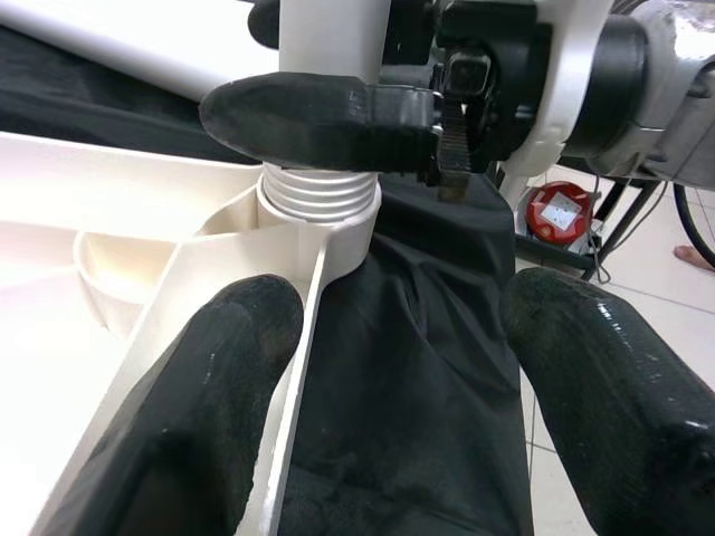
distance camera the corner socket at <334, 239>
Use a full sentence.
The distance from the camera to the corner socket at <334, 239> comes out to 17.8 cm.

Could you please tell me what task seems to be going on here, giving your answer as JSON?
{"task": "fitting a white threaded post into a round socket on a white plastic panel"}

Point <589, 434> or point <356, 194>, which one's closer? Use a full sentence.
For point <356, 194> versus point <589, 434>, closer to the camera is point <589, 434>.

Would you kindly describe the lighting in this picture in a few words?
Bright, with some overexposed white areas

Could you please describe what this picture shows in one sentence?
Black robotic fingers are near a white cylindrical part with a ridged end at a round holder on a white plastic piece, with black fabric and a pale tiled floor around it.

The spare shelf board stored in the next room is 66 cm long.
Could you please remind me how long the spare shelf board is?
66 cm

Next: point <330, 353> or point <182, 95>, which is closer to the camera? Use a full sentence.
Between point <330, 353> and point <182, 95>, the one more in the foreground is point <330, 353>.

